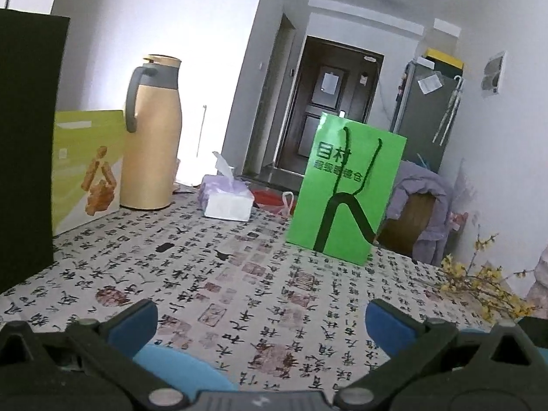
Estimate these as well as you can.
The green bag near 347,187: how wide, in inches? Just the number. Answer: 7.1
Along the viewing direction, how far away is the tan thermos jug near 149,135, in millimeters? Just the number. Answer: 617
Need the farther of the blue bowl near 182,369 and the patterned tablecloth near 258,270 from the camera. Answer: patterned tablecloth
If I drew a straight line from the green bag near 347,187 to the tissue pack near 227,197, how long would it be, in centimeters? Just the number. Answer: 25.9
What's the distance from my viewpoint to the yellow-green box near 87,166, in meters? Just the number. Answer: 0.511
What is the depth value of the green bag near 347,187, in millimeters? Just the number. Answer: 646
